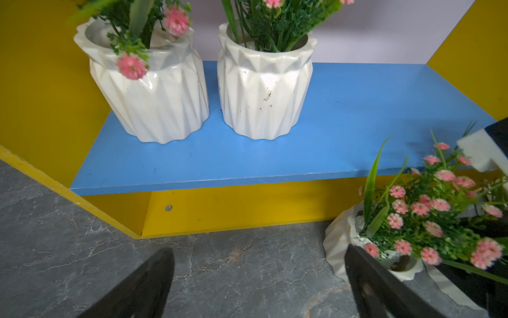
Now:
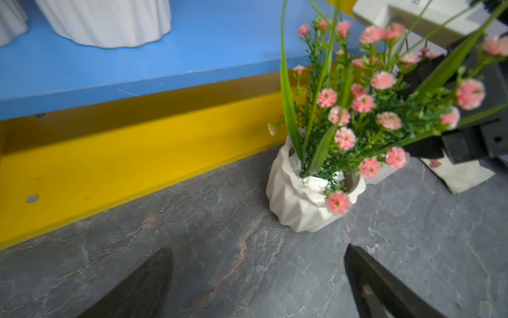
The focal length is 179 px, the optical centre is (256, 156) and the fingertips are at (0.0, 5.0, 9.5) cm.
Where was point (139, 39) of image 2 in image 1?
[276, 135]
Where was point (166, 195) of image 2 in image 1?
[249, 235]
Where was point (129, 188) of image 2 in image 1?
[225, 220]
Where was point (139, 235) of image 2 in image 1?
[226, 265]
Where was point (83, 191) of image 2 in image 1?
[198, 214]
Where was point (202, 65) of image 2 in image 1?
[320, 167]
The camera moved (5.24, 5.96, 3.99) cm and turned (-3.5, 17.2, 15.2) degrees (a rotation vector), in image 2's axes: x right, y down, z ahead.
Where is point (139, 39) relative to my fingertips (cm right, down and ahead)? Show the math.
In image 1: (276, 135)
Lens distortion: small
Corrected for the turn = (276, 135) rotated by (3.5, -17.2, -15.2) degrees = (214, 126)
Disparity in y = 126 − 39 = 87 px
Pixels from centre = 126 − 156 = -30 px
Depth = (focal length × move down − pixels from centre × move ahead) ÷ disparity = (179 × 5.96 − (-30) × 3.99) ÷ 87 = (1066.84 − (-119.7)) ÷ 87 = 1186.54 ÷ 87 = 13.6 cm
Right of the camera ≈ -8.9 cm
Down from the camera ≈ -8.3 cm
From the fingertips = (right, down, depth) − fingertips = (-8.9, -8.3, 13.6) − (0.0, 5.0, 9.5) = (-8.9, -13.3, 4.1) cm
Between the fingers? no
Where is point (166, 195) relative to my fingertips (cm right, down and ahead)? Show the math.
In image 1: (249, 235)
Lens distortion: small
Corrected for the turn = (249, 235) rotated by (3.5, -17.2, -15.2) degrees = (215, 231)
Disparity in x = 215 − 166 = 49 px
Pixels from centre = 215 − 256 = -41 px
Depth = (focal length × move right − pixels from centre × move ahead) ÷ disparity = (179 × 5.24 − (-41) × 3.99) ÷ 49 = (937.96 − (-163.59)) ÷ 49 = 1101.55 ÷ 49 = 22.5 cm
Right of the camera ≈ -11.4 cm
Down from the camera ≈ 4.6 cm
From the fingertips = (right, down, depth) − fingertips = (-11.4, 4.6, 22.5) − (0.0, 5.0, 9.5) = (-11.4, -0.4, 13.0) cm
Between the fingers? no
